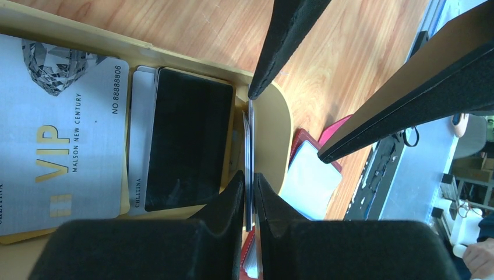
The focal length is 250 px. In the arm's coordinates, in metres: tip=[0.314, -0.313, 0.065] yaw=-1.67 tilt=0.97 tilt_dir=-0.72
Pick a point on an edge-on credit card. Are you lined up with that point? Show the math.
Edge-on credit card: pixel (250, 134)
Where the gripper would land if lowered vertically: (218, 163)
Offset right in the image ≈ -0.013 m, after correcting for the viewing angle (in raw pixels, the point is right of the landing spot)
Offset up in the image ≈ 0.025 m
Image right, in the arm's axes = (cos(yaw), sin(yaw)) = (cos(-1.67), sin(-1.67)) = (-0.099, -0.995)
Image up, in the arm's axes = (-sin(yaw), cos(yaw)) = (0.995, -0.099)
Move = offset right · image right + offset up · image up = -0.013 · (-0.099, -0.995) + 0.025 · (0.995, -0.099) = (0.026, 0.010) m
Goal = tip + move = (0.314, -0.313) + (0.026, 0.010) = (0.340, -0.303) m
Distance to move = √(0.026² + 0.010²) = 0.028 m
Lined up (within 0.02 m)? 0.028 ≥ 0.02, so no
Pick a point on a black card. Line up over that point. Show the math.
Black card: pixel (186, 140)
Where the gripper would land if lowered vertically: (218, 163)
Offset right in the image ≈ -0.025 m
Offset up in the image ≈ 0.018 m
Image right, in the arm's axes = (cos(yaw), sin(yaw)) = (cos(-1.67), sin(-1.67)) = (-0.099, -0.995)
Image up, in the arm's axes = (-sin(yaw), cos(yaw)) = (0.995, -0.099)
Move = offset right · image right + offset up · image up = -0.025 · (-0.099, -0.995) + 0.018 · (0.995, -0.099) = (0.020, 0.023) m
Goal = tip + move = (0.314, -0.313) + (0.020, 0.023) = (0.334, -0.290) m
Distance to move = √(0.020² + 0.023²) = 0.030 m
Lined up before moving (within 0.02 m)? 0.030 ≥ 0.02, so no
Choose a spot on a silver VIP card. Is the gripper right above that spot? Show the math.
Silver VIP card: pixel (59, 134)
Where the gripper would land if lowered vertically: (218, 163)
Offset right in the image ≈ -0.089 m
Offset up in the image ≈ 0.024 m
Image right, in the arm's axes = (cos(yaw), sin(yaw)) = (cos(-1.67), sin(-1.67)) = (-0.099, -0.995)
Image up, in the arm's axes = (-sin(yaw), cos(yaw)) = (0.995, -0.099)
Move = offset right · image right + offset up · image up = -0.089 · (-0.099, -0.995) + 0.024 · (0.995, -0.099) = (0.033, 0.086) m
Goal = tip + move = (0.314, -0.313) + (0.033, 0.086) = (0.347, -0.227) m
Distance to move = √(0.033² + 0.086²) = 0.092 m
Lined up (within 0.02 m)? 0.092 ≥ 0.02, so no
